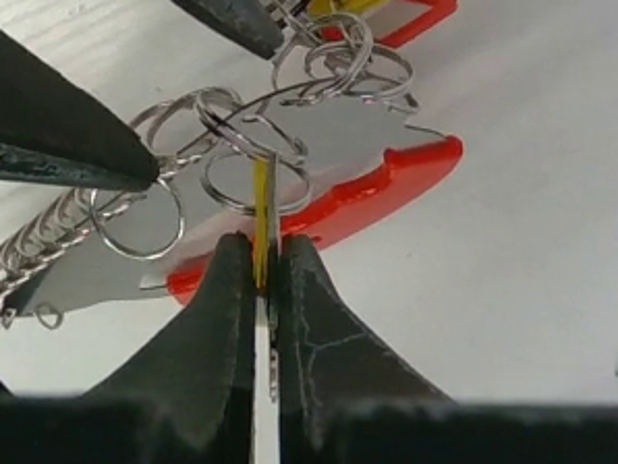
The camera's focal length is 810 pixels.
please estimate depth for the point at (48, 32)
From where the picture was taken, the point at (48, 32) is about 0.218 m away.

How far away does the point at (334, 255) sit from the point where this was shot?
The camera's distance to the point at (334, 255) comes out to 0.275 m.

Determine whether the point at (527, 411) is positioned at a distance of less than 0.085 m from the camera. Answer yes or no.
yes

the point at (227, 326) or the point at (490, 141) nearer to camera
The point at (227, 326) and the point at (490, 141) differ in depth, and the closer of them is the point at (227, 326).

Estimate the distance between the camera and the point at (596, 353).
From where the picture was taken, the point at (596, 353) is about 0.315 m away.

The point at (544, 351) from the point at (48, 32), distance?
The distance separating the point at (544, 351) and the point at (48, 32) is roughly 0.210 m.

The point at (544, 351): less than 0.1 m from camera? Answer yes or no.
no

